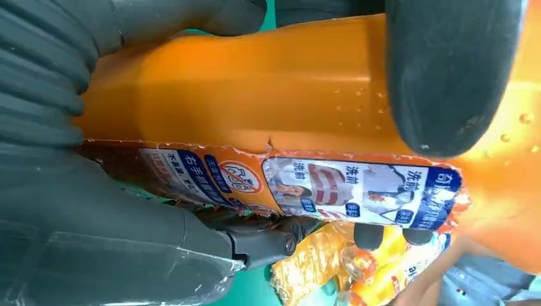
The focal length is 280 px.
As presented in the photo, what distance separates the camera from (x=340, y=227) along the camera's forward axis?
0.43m

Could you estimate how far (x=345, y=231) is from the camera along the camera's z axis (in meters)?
0.44

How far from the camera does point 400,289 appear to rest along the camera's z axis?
1.556 ft
